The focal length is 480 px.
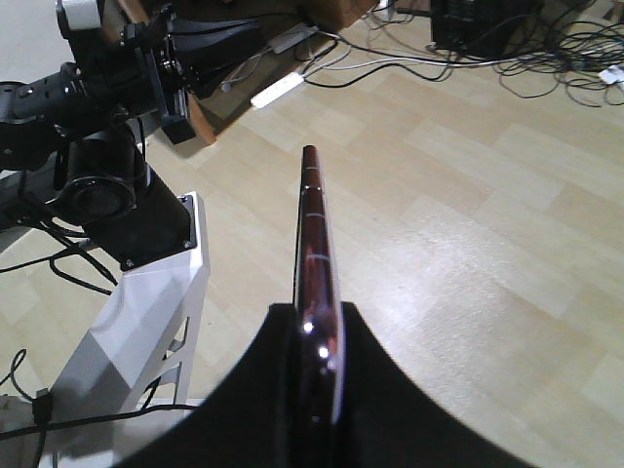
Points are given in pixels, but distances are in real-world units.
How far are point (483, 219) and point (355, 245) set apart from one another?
354 millimetres

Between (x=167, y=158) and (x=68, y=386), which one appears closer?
(x=68, y=386)

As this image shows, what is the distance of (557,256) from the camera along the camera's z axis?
1.231 meters

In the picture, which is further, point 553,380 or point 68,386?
point 553,380

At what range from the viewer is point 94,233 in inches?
19.51

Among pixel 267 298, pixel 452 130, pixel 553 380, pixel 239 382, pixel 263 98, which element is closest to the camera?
pixel 239 382

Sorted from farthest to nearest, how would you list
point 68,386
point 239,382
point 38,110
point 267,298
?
point 267,298, point 68,386, point 38,110, point 239,382

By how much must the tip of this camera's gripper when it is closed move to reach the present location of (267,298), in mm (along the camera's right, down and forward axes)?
(-133, 185, 1203)

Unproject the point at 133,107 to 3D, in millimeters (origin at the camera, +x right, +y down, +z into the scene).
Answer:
(-149, -92, 394)

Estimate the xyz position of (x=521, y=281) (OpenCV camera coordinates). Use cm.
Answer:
(50.7, 15.1, 121.4)

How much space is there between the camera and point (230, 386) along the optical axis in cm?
8.4

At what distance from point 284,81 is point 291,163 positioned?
0.409 m

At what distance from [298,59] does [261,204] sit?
68.5 cm

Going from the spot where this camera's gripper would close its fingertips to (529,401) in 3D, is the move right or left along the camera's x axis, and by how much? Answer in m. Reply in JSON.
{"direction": "right", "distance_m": 0.460}

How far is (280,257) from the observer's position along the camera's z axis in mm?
1389

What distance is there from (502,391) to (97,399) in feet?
2.867

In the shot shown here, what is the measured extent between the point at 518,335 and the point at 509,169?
0.504 meters

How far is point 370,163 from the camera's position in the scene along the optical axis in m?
1.521

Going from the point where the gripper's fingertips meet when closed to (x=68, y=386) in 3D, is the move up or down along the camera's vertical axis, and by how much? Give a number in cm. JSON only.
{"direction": "down", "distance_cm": 14.8}

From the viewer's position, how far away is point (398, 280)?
128.0 cm

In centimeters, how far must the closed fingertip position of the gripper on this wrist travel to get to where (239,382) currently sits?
4.0

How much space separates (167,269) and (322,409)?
1.615 ft

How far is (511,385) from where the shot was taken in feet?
3.554

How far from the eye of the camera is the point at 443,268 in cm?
127.2

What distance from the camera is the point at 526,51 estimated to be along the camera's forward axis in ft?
5.474

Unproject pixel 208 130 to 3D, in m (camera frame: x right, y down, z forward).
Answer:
(-0.387, -0.323, 1.729)

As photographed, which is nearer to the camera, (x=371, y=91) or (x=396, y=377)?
(x=396, y=377)
